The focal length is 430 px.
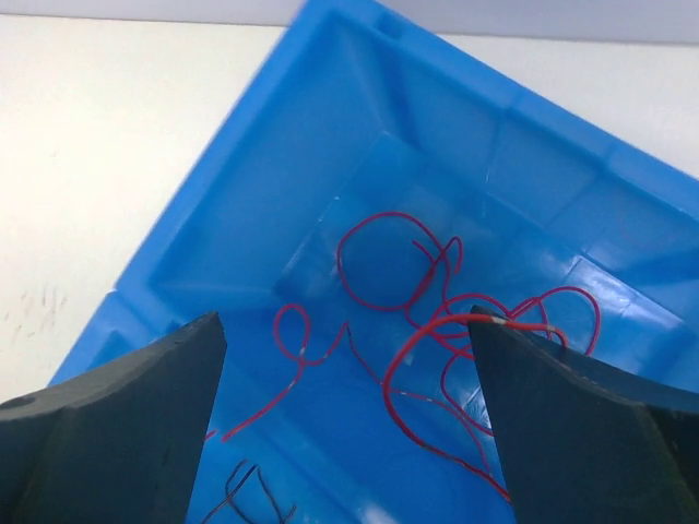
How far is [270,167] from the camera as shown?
0.625ft

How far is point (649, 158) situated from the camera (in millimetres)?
129

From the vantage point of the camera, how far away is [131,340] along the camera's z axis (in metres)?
0.17

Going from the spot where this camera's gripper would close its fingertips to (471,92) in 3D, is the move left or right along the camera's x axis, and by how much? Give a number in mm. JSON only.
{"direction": "right", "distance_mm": 43}

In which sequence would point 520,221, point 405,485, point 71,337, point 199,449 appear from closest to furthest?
point 199,449 < point 405,485 < point 520,221 < point 71,337

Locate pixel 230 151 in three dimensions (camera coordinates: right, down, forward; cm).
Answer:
(-4.7, -4.5, 16.5)

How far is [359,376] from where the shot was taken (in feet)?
0.79

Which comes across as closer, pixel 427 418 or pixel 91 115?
pixel 427 418

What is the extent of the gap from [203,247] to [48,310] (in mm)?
219

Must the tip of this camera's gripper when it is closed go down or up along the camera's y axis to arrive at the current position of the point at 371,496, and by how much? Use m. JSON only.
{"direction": "down", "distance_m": 0.058}

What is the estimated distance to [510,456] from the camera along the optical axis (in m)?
0.12

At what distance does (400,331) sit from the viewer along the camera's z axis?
0.25 meters

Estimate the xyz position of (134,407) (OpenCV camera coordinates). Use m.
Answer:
(-0.045, 0.029, 0.087)

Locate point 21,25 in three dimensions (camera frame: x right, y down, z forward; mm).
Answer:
(-275, -202, 353)

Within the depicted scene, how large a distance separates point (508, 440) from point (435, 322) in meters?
0.12

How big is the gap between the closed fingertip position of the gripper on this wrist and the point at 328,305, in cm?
11.2

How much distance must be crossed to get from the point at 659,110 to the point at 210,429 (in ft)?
0.89

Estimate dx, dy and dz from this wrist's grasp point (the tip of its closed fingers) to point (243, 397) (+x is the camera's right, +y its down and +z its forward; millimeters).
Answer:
(-38, 30, 5)

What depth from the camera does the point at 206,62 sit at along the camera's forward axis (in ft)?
1.00

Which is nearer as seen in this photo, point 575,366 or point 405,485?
point 575,366

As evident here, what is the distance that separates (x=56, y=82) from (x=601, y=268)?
0.41 m

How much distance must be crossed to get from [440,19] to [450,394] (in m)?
0.22

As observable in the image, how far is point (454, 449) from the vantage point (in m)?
0.23

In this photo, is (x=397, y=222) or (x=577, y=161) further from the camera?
(x=397, y=222)

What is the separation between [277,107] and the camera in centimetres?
17.1

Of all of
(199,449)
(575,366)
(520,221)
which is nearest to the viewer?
(575,366)

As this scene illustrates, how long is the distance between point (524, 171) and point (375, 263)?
0.10 m
